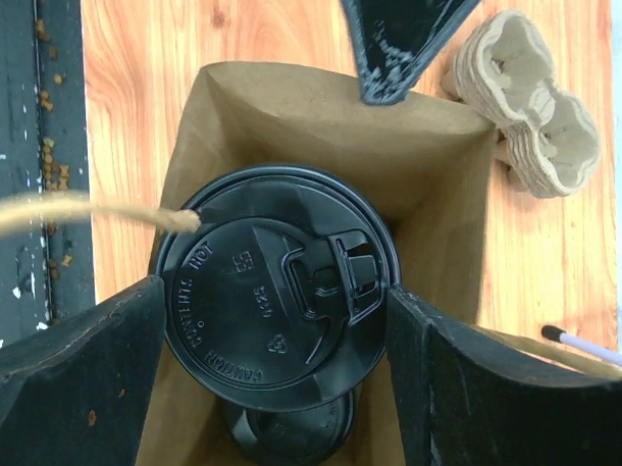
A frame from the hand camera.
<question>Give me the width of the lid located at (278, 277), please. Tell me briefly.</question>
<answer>It measures about 7.8 cm.</answer>
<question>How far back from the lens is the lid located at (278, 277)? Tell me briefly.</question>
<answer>Depth: 14.3 cm.</answer>
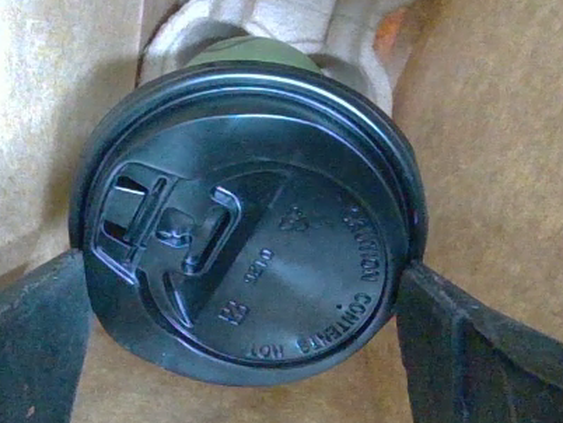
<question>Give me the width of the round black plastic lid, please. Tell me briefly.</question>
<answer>It measures about 8.5 cm.</answer>
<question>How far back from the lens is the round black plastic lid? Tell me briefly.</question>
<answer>Depth: 14.1 cm.</answer>
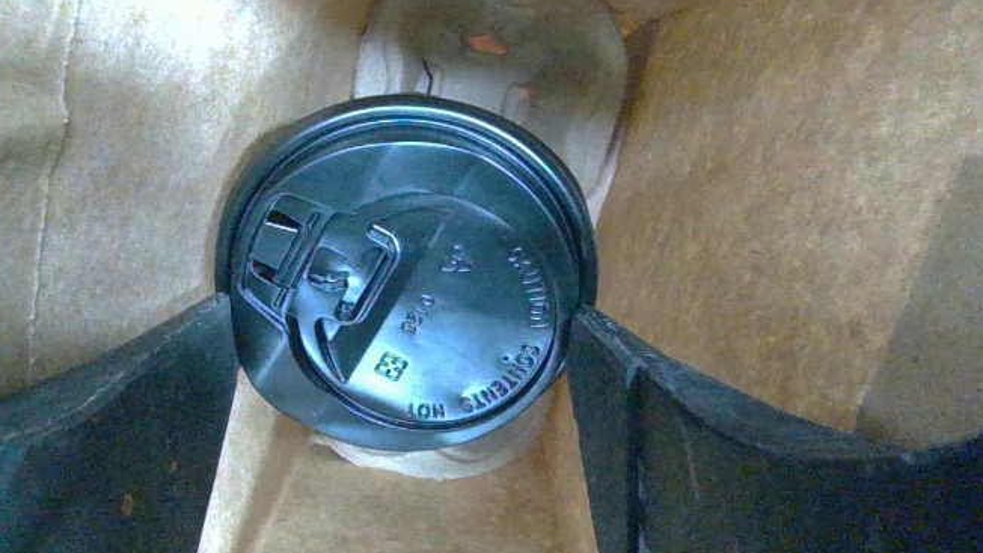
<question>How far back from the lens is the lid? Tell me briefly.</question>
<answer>Depth: 13.8 cm.</answer>
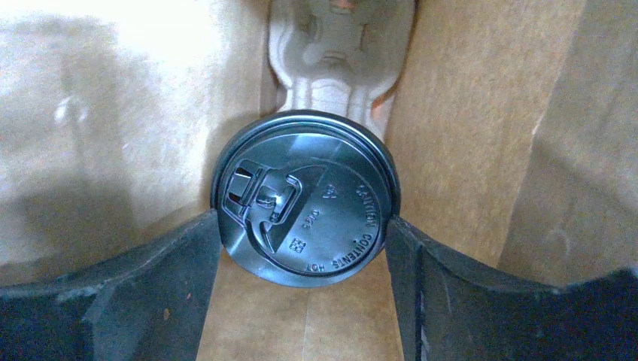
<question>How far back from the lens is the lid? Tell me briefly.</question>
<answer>Depth: 14.2 cm.</answer>
